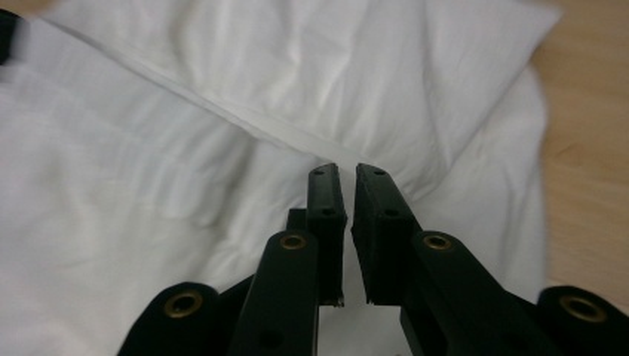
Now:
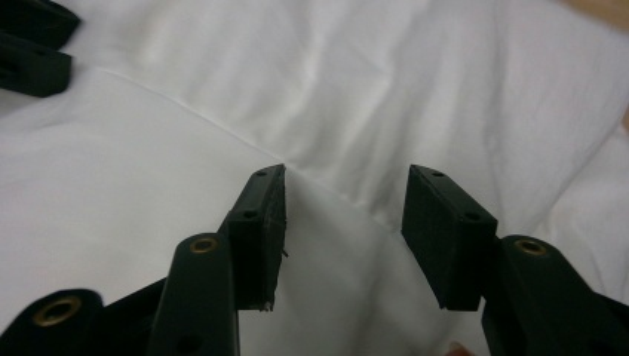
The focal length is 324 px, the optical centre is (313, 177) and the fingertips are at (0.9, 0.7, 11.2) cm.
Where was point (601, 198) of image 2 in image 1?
[517, 125]
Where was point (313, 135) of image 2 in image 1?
[300, 102]
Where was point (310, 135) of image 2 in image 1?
[298, 102]
